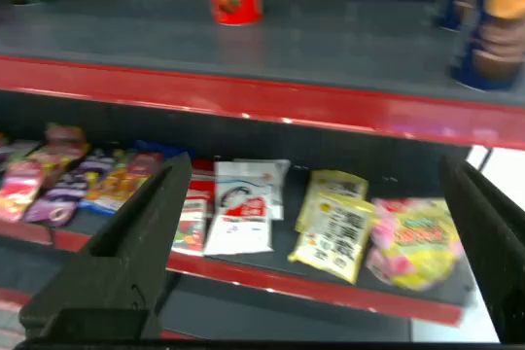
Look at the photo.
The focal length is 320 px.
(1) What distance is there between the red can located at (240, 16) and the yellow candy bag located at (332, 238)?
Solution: 44.3 centimeters
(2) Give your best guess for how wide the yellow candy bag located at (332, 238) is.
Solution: 13.2 centimeters
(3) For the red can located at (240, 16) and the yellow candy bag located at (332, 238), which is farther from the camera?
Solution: The yellow candy bag
